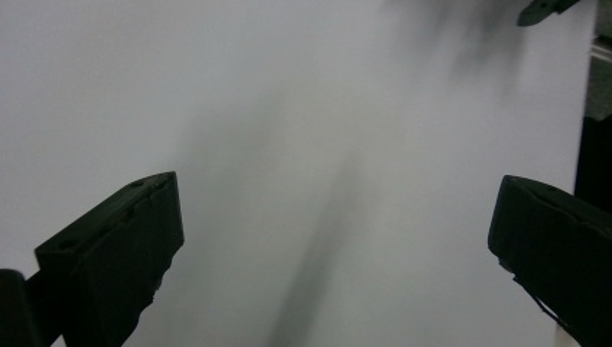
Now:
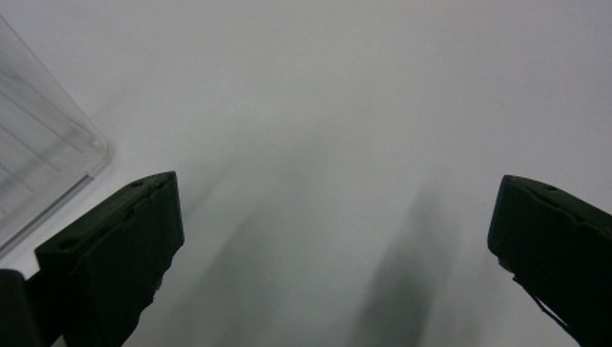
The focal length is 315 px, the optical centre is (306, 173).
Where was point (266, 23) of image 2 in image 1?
[249, 241]
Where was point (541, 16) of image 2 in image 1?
[481, 152]
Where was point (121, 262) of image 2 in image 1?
on the gripper
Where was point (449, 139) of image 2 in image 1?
[417, 326]
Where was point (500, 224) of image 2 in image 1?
on the gripper
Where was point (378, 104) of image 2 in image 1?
[358, 307]
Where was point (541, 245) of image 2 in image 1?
on the gripper
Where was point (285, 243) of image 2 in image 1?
out of view
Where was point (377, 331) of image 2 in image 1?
out of view
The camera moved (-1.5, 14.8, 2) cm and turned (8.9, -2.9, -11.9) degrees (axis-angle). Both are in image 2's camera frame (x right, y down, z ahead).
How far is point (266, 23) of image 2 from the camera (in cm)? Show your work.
In image 1: (249, 241)
Lens distortion: small
With the camera's turn undone = (249, 241) rotated by (-8.9, 2.9, 11.9) degrees = (245, 281)
Shift in y = 281 − 23 = 258 px
Pixels from centre = 281 − 173 = 108 px
Depth = (focal length × move down − pixels from centre × move ahead) ÷ shift = (315 × 14.8 − 108 × 2) ÷ 258 = (4662 − 216) ÷ 258 = 4446 ÷ 258 = 17.2 cm
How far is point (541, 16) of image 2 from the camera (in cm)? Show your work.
In image 1: (481, 152)
Lens distortion: small
With the camera's turn undone = (481, 152) rotated by (-8.9, 2.9, 11.9) degrees = (500, 241)
Shift in y = 241 − 16 = 225 px
Pixels from centre = 241 − 173 = 68 px
Depth = (focal length × move down − pixels from centre × move ahead) ÷ shift = (315 × 14.8 − 68 × 2) ÷ 225 = (4662 − 136) ÷ 225 = 4526 ÷ 225 = 20.1 cm
